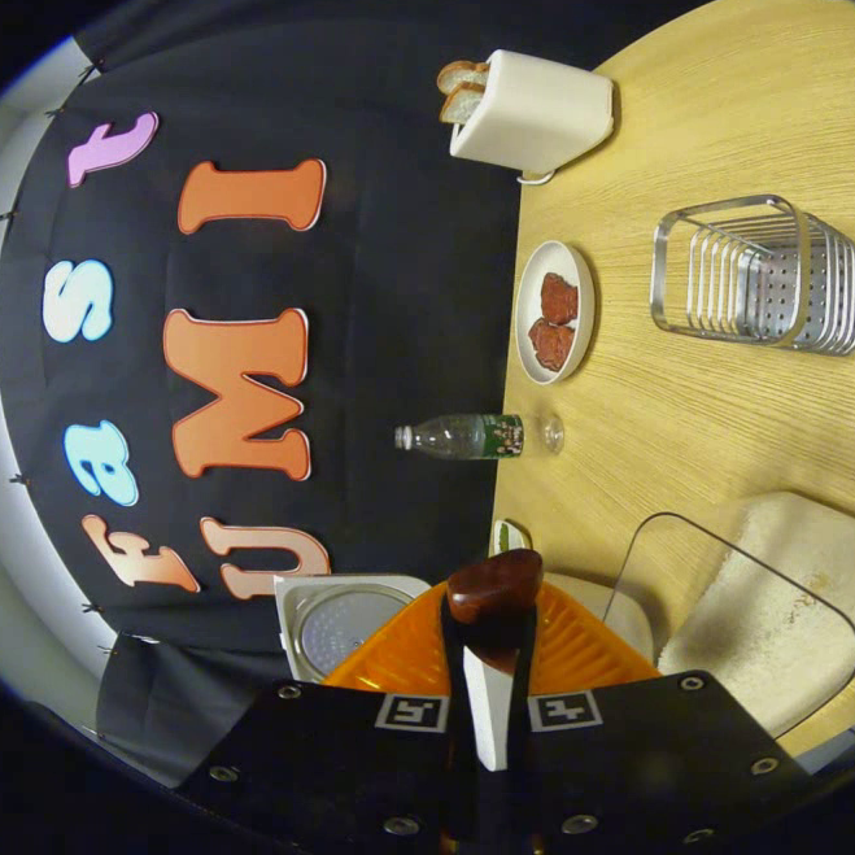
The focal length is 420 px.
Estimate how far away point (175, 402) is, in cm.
65.4
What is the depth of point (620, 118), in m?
0.36
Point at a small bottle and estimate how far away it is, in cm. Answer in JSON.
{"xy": [459, 435], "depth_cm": 50.2}
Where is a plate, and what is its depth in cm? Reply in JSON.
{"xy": [563, 256], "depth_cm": 50.9}
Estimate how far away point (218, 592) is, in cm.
80.2
